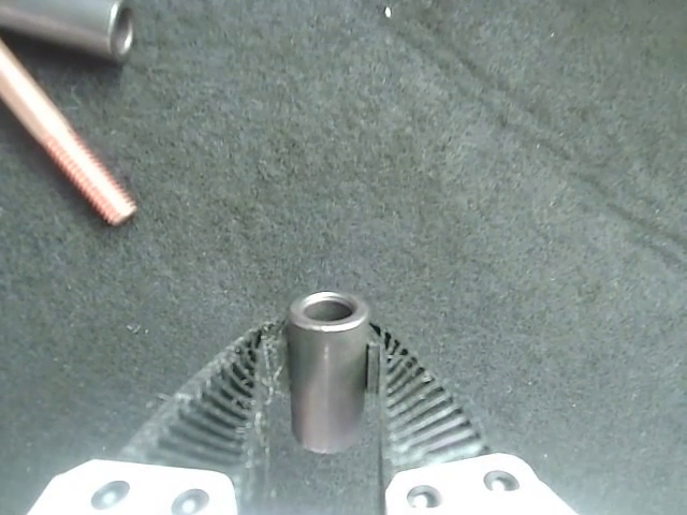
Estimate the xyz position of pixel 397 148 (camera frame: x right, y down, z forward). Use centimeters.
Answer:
(1.4, -3.6, 16.1)

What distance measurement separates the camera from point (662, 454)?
18.3cm

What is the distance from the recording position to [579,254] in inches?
6.87

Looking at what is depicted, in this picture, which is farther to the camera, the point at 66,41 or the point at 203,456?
the point at 66,41

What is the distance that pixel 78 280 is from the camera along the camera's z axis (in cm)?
14.4

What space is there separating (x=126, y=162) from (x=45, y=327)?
5.4 cm

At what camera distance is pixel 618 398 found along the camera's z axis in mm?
179

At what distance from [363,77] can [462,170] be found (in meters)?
0.04

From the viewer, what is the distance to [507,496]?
2.91 inches

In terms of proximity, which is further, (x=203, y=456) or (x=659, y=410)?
(x=659, y=410)

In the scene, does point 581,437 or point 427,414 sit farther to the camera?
point 581,437

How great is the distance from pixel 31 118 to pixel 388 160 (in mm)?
104

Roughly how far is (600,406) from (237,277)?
13.8 centimetres

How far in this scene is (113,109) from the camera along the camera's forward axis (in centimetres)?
14.4

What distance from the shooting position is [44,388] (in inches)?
5.65

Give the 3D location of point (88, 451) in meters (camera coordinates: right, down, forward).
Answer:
(-0.081, 0.058, 0.146)

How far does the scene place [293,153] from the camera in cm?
15.5

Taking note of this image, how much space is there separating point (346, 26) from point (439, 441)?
0.13 metres

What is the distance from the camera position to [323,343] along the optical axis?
0.365 ft

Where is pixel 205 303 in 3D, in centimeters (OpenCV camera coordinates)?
(-4.7, 1.4, 15.1)

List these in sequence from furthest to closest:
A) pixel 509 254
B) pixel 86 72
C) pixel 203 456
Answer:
pixel 509 254 → pixel 86 72 → pixel 203 456

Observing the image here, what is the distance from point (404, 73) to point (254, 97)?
0.05 metres

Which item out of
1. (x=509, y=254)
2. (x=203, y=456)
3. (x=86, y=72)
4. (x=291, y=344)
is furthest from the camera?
(x=509, y=254)
